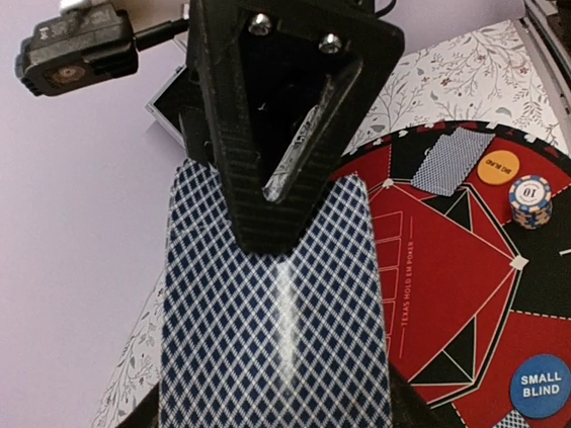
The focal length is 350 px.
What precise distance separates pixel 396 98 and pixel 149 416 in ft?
1.856

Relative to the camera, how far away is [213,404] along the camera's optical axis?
0.215 feet

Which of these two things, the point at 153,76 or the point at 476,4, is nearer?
the point at 476,4

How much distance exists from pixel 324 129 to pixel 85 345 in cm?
63.5

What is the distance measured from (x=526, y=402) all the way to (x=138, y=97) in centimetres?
81.2

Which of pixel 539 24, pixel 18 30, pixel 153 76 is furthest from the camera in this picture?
pixel 153 76

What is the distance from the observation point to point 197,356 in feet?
0.231

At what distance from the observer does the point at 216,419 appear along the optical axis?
0.209 ft

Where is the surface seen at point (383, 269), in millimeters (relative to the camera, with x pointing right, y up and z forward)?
(102, -59, 349)

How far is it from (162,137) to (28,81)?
0.645 meters

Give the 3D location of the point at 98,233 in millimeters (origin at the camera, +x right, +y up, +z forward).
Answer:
(-354, -39, 591)

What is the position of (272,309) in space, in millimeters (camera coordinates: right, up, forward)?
(-3, -22, 80)

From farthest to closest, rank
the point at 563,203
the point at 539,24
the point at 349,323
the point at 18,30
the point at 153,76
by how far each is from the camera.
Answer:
1. the point at 153,76
2. the point at 18,30
3. the point at 539,24
4. the point at 563,203
5. the point at 349,323

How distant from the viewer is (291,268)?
0.086m

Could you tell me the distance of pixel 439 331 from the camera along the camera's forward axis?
267 mm

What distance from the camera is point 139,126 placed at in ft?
2.244

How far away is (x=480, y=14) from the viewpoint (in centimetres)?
51.9

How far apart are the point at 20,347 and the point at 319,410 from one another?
0.620 m

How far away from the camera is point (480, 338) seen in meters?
0.239

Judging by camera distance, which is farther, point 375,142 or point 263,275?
point 375,142

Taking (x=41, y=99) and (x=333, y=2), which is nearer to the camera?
(x=333, y=2)

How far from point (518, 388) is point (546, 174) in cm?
20.6

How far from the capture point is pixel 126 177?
2.131 ft
